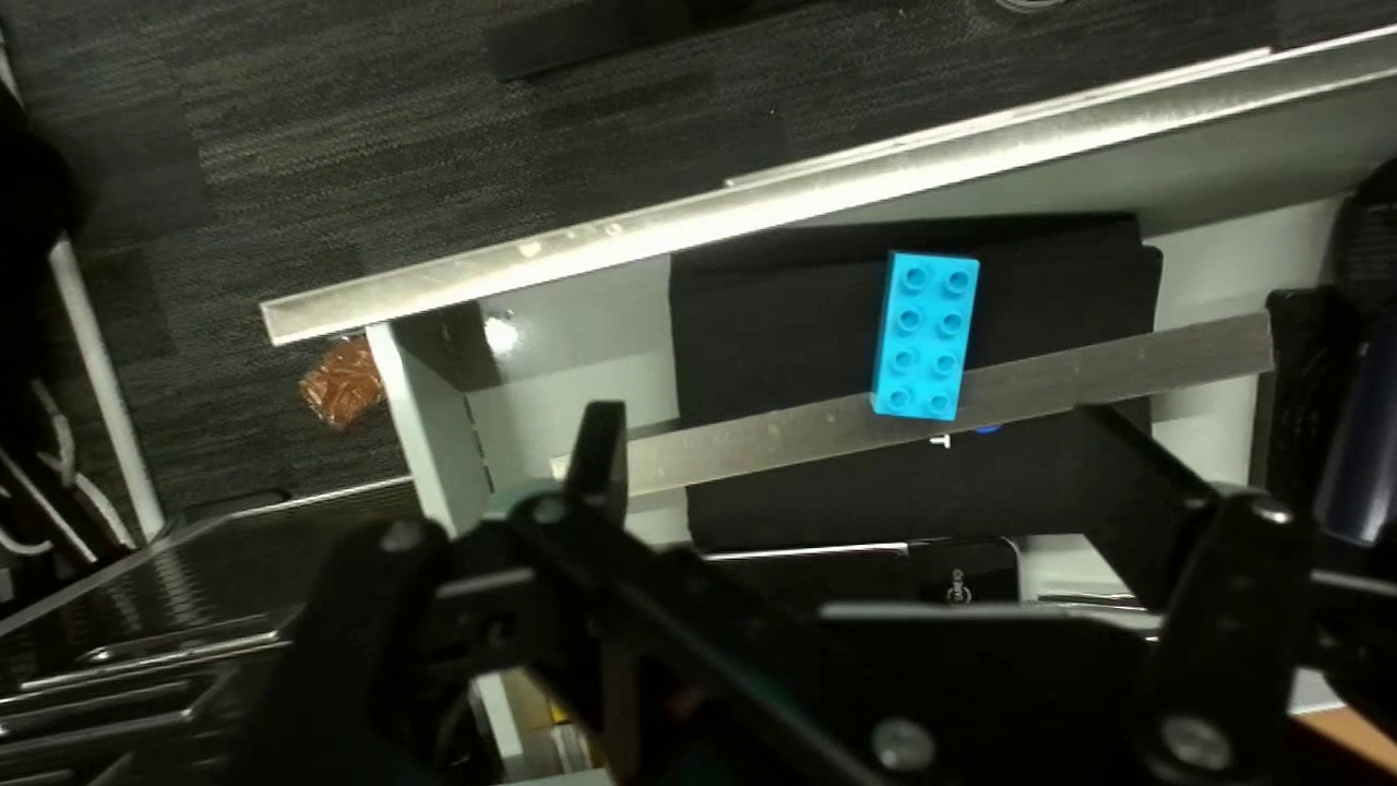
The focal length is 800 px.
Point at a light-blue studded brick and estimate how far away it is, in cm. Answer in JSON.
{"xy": [926, 336], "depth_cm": 31.8}
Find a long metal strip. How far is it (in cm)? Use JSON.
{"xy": [1114, 359], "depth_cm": 34.1}
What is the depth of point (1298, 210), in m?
0.372
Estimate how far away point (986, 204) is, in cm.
36.1
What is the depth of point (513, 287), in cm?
31.1
